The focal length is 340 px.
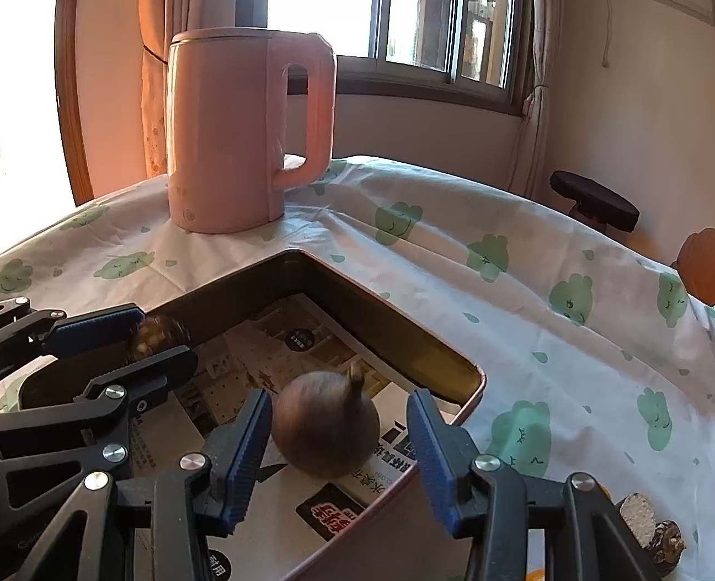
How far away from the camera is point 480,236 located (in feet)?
1.024

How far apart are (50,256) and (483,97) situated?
6.412 ft

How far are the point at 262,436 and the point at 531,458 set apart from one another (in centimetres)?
15.0

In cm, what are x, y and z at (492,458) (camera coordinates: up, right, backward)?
(-4.2, 3.5, -7.3)

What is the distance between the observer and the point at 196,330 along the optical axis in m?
0.191

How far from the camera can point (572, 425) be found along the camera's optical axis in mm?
170

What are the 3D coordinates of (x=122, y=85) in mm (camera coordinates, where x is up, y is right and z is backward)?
(572, -618, -623)

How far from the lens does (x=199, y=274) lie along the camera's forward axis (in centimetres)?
26.5

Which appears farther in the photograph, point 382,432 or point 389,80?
point 389,80

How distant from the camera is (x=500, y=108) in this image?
1.671m

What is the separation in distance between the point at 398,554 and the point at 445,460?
0.274 feet

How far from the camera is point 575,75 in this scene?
1.576m

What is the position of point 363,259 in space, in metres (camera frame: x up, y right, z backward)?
(0.027, 0.006, -0.297)

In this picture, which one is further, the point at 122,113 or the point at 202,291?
the point at 122,113

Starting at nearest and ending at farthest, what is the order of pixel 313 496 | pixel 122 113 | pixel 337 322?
1. pixel 313 496
2. pixel 337 322
3. pixel 122 113

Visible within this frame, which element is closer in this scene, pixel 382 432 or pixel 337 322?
pixel 382 432

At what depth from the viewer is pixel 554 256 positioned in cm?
28.4

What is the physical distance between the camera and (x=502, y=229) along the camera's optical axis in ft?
1.011

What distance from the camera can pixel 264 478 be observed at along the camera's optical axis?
0.139 metres

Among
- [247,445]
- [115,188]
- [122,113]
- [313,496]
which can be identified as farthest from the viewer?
[115,188]

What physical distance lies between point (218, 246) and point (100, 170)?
79.2 cm

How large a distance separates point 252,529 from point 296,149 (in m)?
1.196

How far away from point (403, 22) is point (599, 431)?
5.298 ft
